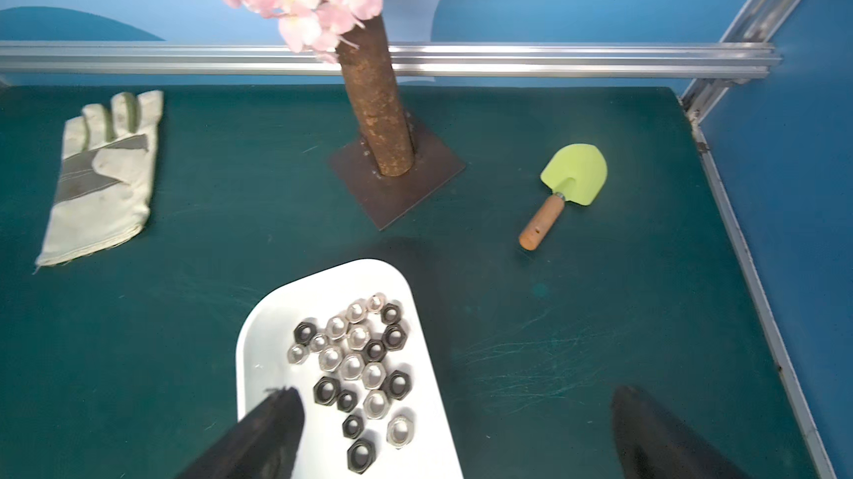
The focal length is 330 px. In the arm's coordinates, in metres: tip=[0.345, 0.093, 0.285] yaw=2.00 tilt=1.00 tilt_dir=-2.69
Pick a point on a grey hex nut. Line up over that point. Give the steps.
Grey hex nut: pixel (398, 386)
Where the gripper would land: (457, 436)
Gap right in the image ≈ -0.061 m
Gap up in the image ≈ 0.041 m
Image right, in the arm's axes = (cos(yaw), sin(yaw)) = (cos(2.00), sin(2.00)) = (-0.416, 0.909)
Image up, in the arm's axes = (-sin(yaw), cos(yaw)) = (-0.909, -0.416)
Move = gap right * image right + gap up * image up = -0.061 * (-0.416, 0.909) + 0.041 * (-0.909, -0.416) = (-0.012, -0.073) m
Target = tip + move = (0.345, 0.093) + (-0.012, -0.073) = (0.333, 0.020) m
Distance to move = sqrt((-0.012)^2 + (-0.073)^2) = 0.074 m
Lined up already (within 0.02 m)? 0.074 >= 0.02, so no
